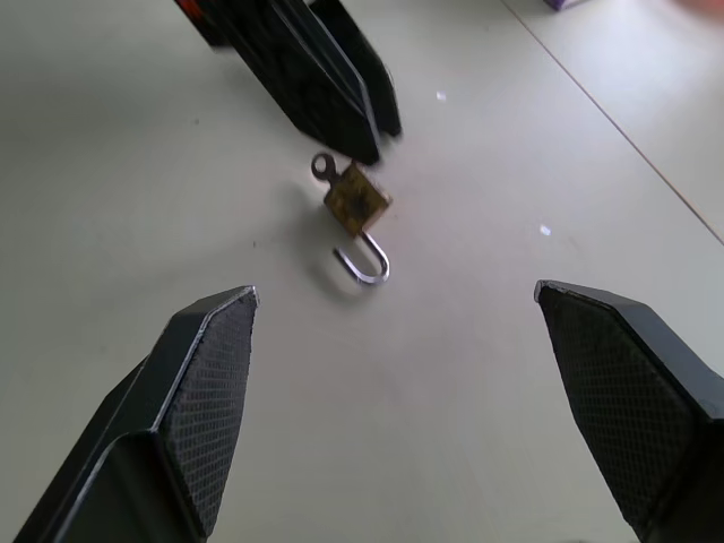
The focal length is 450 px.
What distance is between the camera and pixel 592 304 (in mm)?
80

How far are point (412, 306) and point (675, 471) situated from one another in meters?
0.128

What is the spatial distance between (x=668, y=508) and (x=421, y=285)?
0.437ft

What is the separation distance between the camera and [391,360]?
0.561 feet

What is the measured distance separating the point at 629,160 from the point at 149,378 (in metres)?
0.291

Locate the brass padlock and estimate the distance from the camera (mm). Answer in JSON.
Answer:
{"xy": [354, 201], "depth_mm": 191}

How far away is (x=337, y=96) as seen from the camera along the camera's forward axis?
12.9 cm

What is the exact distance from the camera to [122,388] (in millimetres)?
63

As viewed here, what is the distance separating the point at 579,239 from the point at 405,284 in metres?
0.103

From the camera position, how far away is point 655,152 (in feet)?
0.905

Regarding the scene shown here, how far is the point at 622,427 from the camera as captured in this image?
7.1 cm

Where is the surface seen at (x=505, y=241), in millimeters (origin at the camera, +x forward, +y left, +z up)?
(214, -72, 14)

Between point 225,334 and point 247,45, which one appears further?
point 247,45

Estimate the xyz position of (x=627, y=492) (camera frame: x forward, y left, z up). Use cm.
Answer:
(7.0, -4.3, -3.5)

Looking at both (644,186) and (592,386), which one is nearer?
(592,386)

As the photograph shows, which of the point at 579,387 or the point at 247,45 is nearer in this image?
the point at 579,387

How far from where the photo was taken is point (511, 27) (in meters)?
0.295

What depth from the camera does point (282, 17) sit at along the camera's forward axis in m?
0.117
